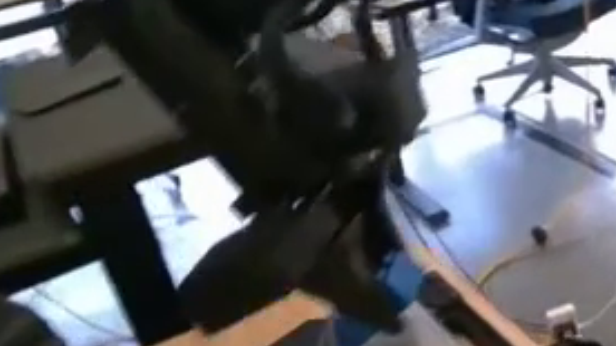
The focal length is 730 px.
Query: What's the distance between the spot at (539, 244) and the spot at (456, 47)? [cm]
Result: 165.4 cm
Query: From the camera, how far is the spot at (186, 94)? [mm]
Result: 370 mm
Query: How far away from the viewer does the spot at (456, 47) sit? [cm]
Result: 373.7 cm
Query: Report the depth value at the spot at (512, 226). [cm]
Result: 248.8 cm
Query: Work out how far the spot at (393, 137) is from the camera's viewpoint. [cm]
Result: 37.5 cm
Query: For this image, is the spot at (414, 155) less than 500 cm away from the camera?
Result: yes
